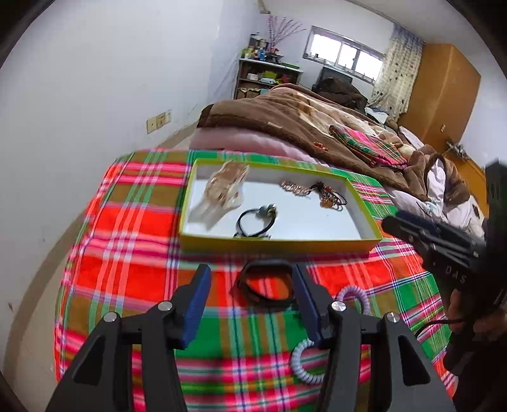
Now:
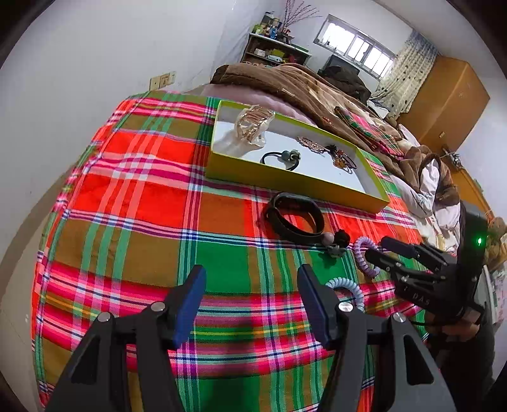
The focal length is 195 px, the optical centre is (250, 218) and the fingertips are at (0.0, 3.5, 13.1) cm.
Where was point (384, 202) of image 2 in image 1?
[375, 241]
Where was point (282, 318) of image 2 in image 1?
[252, 376]
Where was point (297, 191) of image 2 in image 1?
[274, 252]
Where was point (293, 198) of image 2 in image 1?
[265, 264]
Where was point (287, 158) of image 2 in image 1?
[264, 214]
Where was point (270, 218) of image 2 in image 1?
[242, 288]
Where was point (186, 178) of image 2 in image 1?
[165, 254]
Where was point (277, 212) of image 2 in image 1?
[247, 285]
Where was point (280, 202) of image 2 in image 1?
[253, 269]
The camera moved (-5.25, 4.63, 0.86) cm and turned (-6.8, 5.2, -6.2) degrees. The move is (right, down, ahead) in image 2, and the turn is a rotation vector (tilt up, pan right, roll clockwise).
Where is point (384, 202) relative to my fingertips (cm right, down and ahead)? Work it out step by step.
In image 1: (375, 241)
Lens distortion: too large to triangulate
Estimated depth ~ 24.9 cm
Right of the camera ~ 20.8 cm
Down from the camera ~ -2.4 cm
From the fingertips = (right, down, depth) - fingertips = (20.8, -2.4, 24.9) - (0.0, 3.5, 13.1) = (20.8, -5.9, 11.8) cm
Between the fingers? no
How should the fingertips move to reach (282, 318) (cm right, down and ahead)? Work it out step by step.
In image 1: (252, 376)
Lens distortion: too large to triangulate
Estimated depth ~ 14.1 cm
Right of the camera ~ 2.6 cm
Down from the camera ~ 8.1 cm
From the fingertips = (right, down, depth) - fingertips = (2.6, 8.1, 14.1) - (0.0, 3.5, 13.1) = (2.6, 4.6, 1.0) cm
Between the fingers? no
